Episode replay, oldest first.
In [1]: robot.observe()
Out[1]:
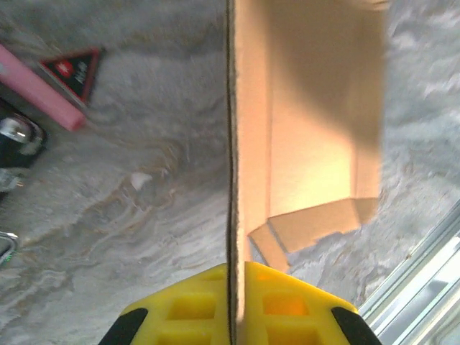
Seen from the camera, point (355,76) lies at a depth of 324 mm.
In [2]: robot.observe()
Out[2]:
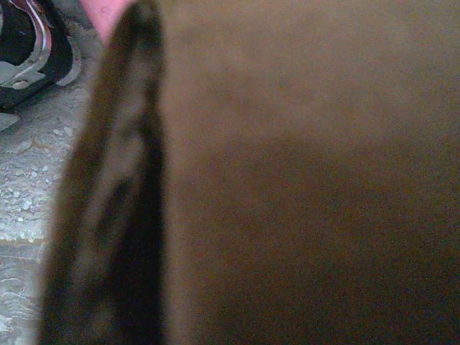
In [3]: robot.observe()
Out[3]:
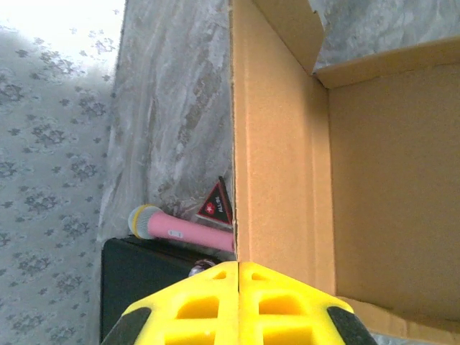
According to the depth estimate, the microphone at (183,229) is 371 mm from the camera.
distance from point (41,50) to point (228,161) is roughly 340 mm
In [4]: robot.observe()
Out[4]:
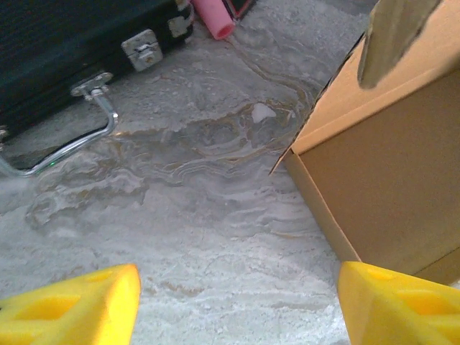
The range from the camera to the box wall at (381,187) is 250 mm.
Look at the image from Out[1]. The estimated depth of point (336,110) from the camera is 315 mm.
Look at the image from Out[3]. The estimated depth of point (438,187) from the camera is 224 mm.
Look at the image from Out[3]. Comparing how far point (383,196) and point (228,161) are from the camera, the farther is point (228,161).
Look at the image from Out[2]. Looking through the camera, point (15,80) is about 105 mm away.
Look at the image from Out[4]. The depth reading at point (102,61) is 218 mm.
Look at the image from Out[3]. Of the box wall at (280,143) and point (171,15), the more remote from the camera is point (171,15).
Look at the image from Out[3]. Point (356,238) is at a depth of 262 mm.
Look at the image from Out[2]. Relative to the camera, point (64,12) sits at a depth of 134 mm.
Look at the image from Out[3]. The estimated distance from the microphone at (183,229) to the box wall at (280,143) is 237 mm.
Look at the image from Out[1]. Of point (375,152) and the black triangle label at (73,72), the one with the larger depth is point (375,152).
